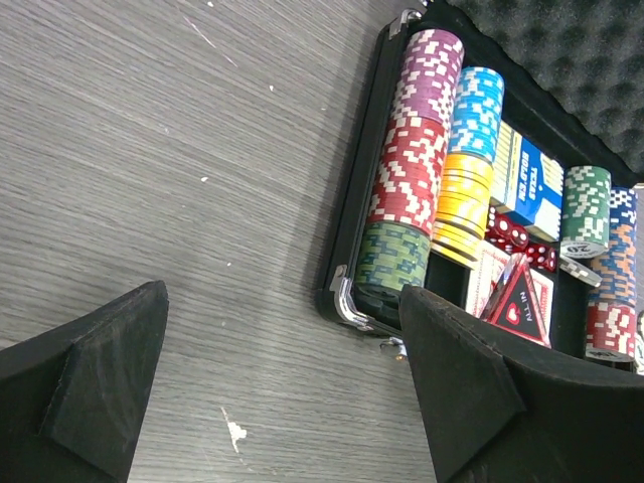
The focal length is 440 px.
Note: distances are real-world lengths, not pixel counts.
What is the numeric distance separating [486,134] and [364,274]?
13.0 cm

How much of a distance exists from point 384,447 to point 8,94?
267mm

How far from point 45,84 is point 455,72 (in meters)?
0.227

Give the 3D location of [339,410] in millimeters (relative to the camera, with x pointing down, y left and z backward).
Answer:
(95, -9, -246)

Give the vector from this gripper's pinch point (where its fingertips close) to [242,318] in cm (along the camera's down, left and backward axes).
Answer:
(2.1, 2.7, -7.3)

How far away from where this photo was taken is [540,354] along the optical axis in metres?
0.088

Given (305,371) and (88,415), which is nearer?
(88,415)

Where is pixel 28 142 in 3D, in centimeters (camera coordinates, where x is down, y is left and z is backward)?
(-4.3, 12.6, -17.7)

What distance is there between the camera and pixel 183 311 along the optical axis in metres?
0.205

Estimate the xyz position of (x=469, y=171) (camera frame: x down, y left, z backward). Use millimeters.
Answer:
(-43, -89, -272)

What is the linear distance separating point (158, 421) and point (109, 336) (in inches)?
4.43

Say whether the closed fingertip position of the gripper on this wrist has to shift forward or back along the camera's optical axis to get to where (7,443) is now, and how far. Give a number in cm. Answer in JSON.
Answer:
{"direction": "back", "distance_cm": 8.7}

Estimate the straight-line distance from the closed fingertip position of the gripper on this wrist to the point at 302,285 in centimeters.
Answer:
9.7

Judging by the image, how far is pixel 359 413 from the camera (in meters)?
0.254

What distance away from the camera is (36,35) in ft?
0.606

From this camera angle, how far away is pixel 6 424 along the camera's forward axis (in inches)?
2.42

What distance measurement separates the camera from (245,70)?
0.244 m

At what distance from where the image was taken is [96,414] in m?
0.092

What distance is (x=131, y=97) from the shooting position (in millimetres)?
205

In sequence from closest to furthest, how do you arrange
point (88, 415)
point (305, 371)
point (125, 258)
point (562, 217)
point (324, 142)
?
point (88, 415), point (125, 258), point (305, 371), point (324, 142), point (562, 217)

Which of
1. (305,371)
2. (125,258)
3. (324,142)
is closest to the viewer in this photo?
(125,258)

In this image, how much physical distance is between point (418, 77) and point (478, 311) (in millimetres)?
151

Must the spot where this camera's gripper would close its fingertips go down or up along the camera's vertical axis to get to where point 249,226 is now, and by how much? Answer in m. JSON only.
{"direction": "up", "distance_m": 0.026}

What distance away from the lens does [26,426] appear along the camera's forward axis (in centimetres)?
6.7

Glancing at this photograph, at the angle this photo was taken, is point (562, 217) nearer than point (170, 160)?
No

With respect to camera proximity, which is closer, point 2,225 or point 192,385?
point 2,225

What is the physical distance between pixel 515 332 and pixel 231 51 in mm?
247
